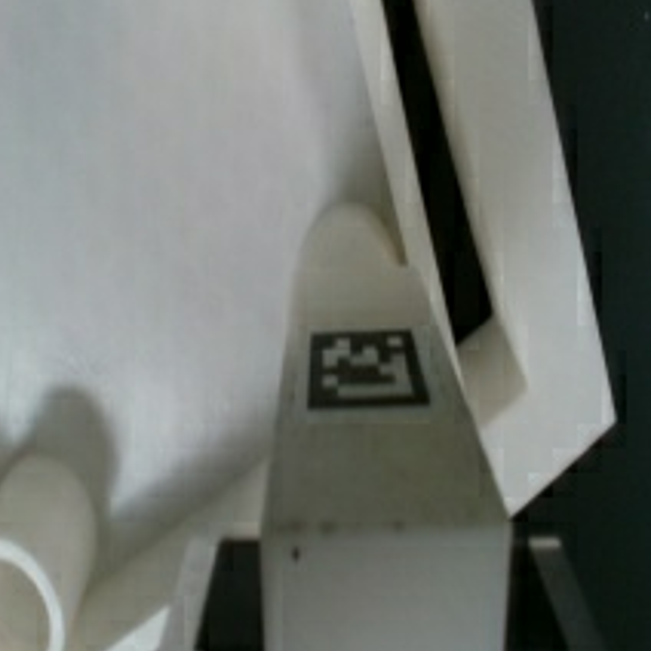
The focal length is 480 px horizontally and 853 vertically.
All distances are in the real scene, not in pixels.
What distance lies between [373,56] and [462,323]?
6.5 cm

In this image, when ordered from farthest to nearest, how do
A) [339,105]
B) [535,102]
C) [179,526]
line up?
[179,526] > [339,105] > [535,102]

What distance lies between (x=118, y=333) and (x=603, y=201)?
6.03 inches

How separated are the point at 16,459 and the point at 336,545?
0.15m

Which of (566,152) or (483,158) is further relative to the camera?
(566,152)

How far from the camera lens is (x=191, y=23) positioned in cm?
13.4

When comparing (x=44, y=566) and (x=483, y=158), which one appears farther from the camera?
(x=44, y=566)

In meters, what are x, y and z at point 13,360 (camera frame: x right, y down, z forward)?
(-0.098, 0.006, 0.156)

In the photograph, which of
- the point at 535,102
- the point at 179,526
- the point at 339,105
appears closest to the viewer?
the point at 535,102

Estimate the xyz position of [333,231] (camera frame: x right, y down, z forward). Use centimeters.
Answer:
(0.2, -1.5, 13.7)

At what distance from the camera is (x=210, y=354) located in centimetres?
15.7

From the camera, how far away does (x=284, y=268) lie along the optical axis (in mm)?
150

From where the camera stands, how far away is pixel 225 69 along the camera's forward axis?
13.7cm

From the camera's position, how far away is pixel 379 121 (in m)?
0.12

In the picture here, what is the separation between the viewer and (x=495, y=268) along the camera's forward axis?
12.4 cm

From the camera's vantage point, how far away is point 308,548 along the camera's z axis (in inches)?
2.30

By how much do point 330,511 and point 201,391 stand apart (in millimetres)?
107

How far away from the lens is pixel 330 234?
137mm

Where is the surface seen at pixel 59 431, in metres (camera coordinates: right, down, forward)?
(-0.087, 0.019, 0.161)

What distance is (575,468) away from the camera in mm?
172

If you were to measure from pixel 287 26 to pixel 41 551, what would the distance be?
113 mm

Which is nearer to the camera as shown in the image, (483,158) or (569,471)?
(483,158)

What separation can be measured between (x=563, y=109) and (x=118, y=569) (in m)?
0.17
